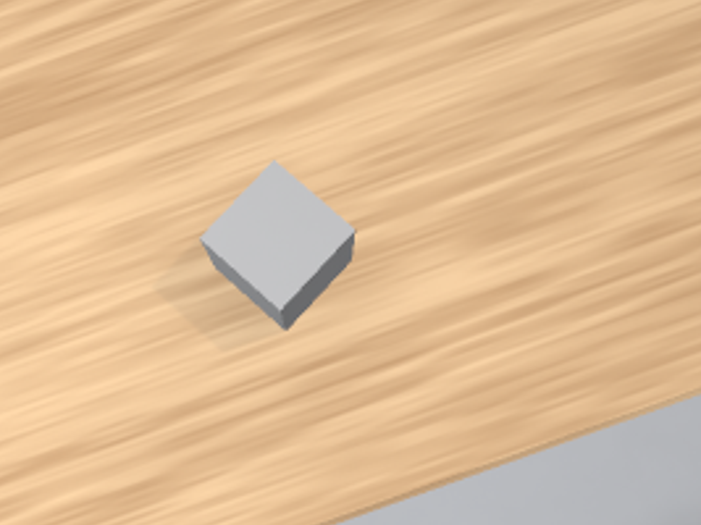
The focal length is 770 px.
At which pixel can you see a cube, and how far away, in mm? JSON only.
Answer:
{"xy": [279, 245], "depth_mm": 208}

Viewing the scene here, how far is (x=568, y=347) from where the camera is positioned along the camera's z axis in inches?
9.18

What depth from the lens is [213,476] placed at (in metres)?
0.219

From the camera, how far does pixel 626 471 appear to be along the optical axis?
3.155 feet

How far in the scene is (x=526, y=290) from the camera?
9.36 inches

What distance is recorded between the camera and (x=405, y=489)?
0.220 metres

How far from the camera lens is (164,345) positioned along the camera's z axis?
229 millimetres

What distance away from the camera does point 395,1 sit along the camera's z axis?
263 millimetres
